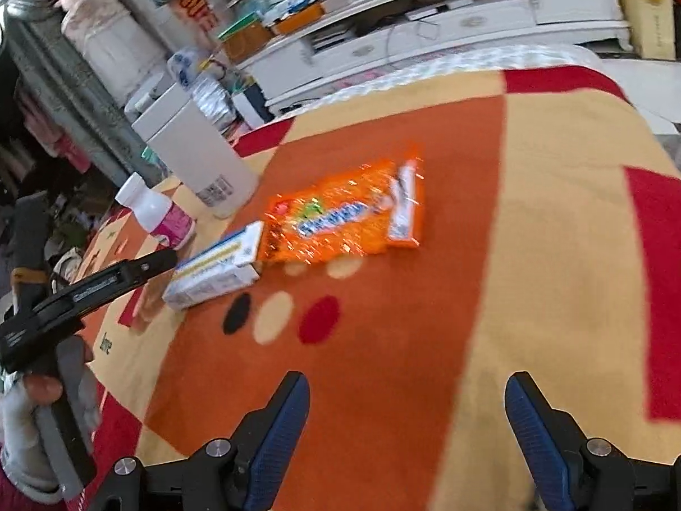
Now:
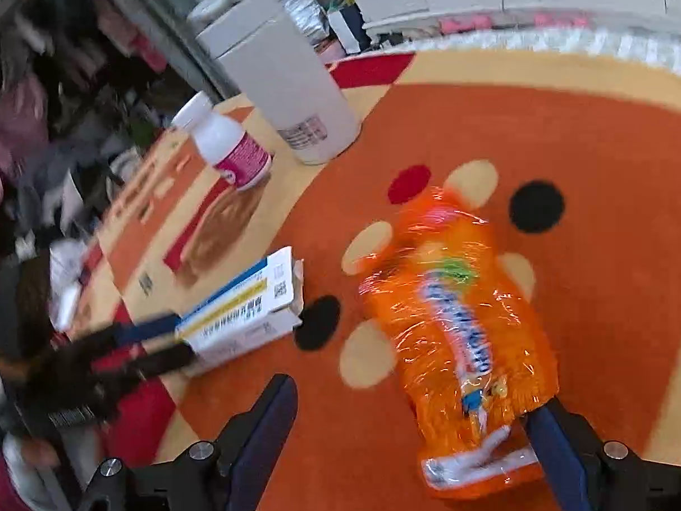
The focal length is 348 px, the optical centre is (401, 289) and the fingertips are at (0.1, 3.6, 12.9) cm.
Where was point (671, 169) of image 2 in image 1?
[478, 144]
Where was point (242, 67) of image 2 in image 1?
[166, 146]
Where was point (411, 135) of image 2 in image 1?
[295, 180]
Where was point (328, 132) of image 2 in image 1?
[233, 188]
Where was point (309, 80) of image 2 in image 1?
[215, 148]
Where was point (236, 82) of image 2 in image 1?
[161, 164]
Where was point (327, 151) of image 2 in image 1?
[234, 205]
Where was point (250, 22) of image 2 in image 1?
[168, 112]
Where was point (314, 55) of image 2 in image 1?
[220, 135]
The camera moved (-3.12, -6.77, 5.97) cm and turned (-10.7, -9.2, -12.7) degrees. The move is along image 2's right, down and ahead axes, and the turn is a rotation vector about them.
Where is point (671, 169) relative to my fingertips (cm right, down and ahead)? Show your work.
In image 1: (478, 144)
Lens distortion: too large to triangulate
Depth by eye ≈ 14.1 cm
Right of the camera ≈ 14.9 cm
Down from the camera ≈ -6.7 cm
Offset = (right, down, depth) - fingertips = (14.9, -6.7, 14.1) - (0.1, 3.6, 12.9) = (14.8, -10.3, 1.2) cm
Between the fingers? no
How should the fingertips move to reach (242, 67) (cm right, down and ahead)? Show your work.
In image 1: (166, 146)
Lens distortion: too large to triangulate
Depth by eye ≈ 19.2 cm
Right of the camera ≈ -11.4 cm
Down from the camera ≈ -16.0 cm
Offset = (right, down, depth) - fingertips = (-11.4, -16.0, 19.2) - (0.1, 3.6, 12.9) = (-11.5, -19.6, 6.3) cm
Between the fingers? no
